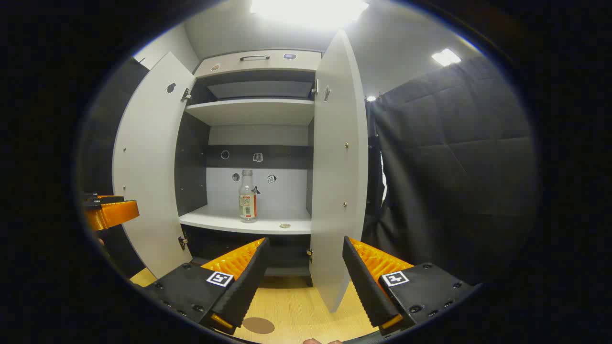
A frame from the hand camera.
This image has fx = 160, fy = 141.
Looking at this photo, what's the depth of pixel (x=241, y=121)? Pixel (x=241, y=121) sits about 579 millimeters away.
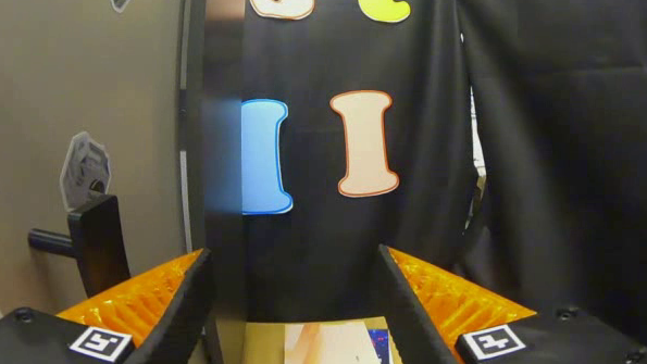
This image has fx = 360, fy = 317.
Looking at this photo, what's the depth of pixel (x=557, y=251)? Pixel (x=557, y=251) sits about 623 millimeters away.
